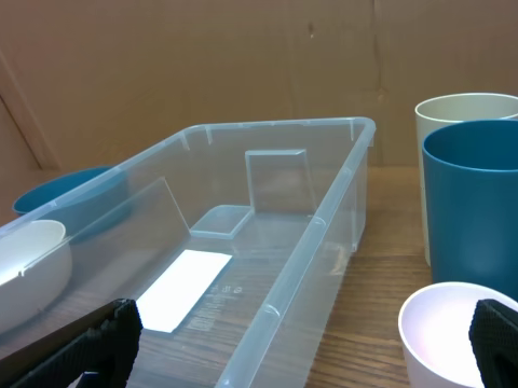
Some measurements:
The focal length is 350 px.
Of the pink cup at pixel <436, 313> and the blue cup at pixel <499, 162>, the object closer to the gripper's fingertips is the pink cup.
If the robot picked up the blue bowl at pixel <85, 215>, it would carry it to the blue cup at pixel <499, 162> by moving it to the right in the frame.
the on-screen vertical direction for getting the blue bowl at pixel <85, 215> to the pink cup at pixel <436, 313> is down
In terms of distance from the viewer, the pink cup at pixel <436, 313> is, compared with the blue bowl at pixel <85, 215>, closer.
